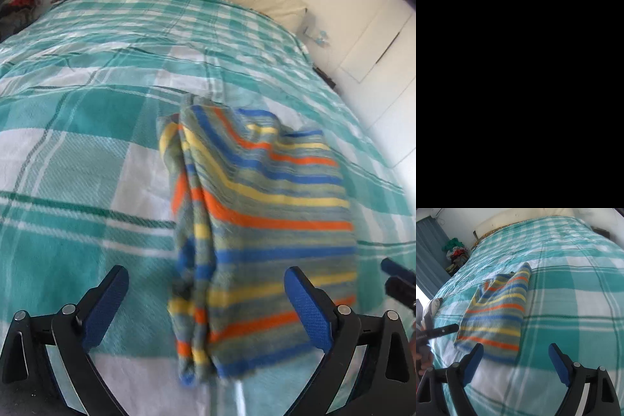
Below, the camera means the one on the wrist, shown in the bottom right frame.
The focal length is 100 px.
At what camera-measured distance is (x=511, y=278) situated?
0.810 feet

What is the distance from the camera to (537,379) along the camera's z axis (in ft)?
0.37

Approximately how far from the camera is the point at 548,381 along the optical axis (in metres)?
0.11

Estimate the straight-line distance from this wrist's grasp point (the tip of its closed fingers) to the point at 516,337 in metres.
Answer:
0.04

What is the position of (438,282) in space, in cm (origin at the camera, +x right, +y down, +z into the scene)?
(-150.3, -58.8, 131.9)

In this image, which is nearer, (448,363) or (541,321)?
(541,321)

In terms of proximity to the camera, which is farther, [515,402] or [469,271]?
[469,271]

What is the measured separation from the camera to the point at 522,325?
18.3 cm

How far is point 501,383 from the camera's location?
0.408 feet

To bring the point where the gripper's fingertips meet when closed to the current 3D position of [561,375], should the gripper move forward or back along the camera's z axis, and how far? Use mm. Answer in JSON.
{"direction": "back", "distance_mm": 57}

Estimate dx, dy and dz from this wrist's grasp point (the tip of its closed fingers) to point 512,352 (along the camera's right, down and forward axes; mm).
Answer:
(-8, 22, 27)

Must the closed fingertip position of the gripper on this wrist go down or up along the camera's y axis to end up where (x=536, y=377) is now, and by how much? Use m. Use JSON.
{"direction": "down", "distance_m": 0.048}

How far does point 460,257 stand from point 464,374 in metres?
2.36

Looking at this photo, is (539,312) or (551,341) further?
(539,312)

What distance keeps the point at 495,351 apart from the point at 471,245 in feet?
7.57

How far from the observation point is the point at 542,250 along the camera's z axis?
0.39m

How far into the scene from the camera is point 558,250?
33.6cm

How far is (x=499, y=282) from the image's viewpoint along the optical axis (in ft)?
0.91

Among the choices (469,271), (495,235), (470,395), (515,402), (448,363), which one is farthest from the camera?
(495,235)

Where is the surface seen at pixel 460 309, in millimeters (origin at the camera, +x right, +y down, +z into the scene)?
(-232, -15, 336)

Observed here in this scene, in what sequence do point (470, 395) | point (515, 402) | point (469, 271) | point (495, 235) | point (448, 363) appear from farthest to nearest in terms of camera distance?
point (495, 235) → point (469, 271) → point (448, 363) → point (470, 395) → point (515, 402)

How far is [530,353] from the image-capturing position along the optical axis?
0.476ft

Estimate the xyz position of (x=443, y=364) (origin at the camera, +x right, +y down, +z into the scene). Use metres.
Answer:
(-0.233, 0.156, 0.200)

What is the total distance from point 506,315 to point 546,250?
0.39 m

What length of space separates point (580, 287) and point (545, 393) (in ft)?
0.69

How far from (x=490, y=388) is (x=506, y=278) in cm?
28.2

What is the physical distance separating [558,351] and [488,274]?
444mm
